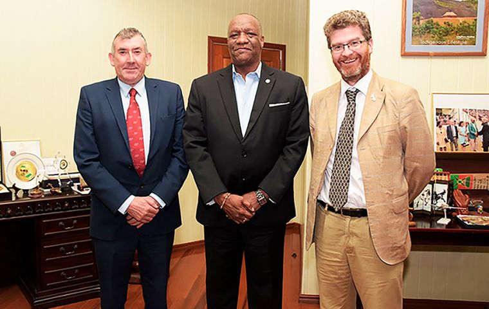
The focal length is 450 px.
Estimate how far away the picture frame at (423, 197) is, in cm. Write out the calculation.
Edges: (430, 182), (429, 211)
True size ≈ 19.0 cm
Apparent size = √((430 - 429)² + (211 - 182)²) = 29 px
Distance = focal length · true size / apparent size = 450 · 19.0 / 29 = 294.8 cm
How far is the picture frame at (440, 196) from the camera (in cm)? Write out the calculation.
Edges: (441, 182), (439, 210)
True size ≈ 18.4 cm
Apparent size = √((441 - 439)² + (210 - 182)²) = 28 px
Distance = focal length · true size / apparent size = 450 · 18.4 / 28 = 295.7 cm
